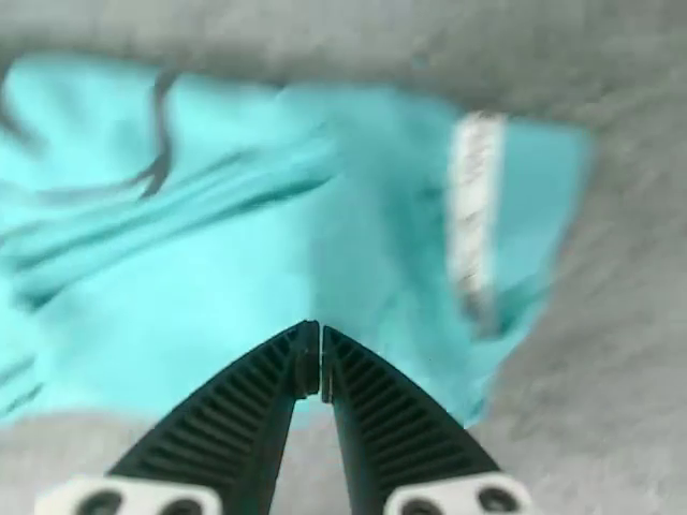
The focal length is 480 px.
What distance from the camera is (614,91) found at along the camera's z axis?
0.402 feet

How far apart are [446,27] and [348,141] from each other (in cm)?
3.6

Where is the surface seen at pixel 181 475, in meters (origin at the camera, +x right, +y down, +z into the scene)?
(-0.028, 0.035, 0.078)

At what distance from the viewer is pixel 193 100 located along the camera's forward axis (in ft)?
0.41

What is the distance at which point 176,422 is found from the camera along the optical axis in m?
0.09

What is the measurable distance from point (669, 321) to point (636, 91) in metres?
0.08

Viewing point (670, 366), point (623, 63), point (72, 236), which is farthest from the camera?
point (670, 366)

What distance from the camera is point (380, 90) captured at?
12.6 centimetres

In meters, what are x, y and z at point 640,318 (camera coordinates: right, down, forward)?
(0.094, 0.020, 0.159)

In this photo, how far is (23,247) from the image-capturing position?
0.14 m

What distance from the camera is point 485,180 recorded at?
130 mm

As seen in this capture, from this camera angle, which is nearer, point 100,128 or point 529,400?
point 100,128

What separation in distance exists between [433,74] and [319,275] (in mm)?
63

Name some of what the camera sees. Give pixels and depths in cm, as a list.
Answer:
- white neck label (472, 215): 13.5 cm
- teal cloth (216, 247): 14.0 cm

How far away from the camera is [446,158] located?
0.422ft

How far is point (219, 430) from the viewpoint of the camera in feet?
0.29

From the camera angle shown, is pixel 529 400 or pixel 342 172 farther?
pixel 529 400

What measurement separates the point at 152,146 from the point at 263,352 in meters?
0.06
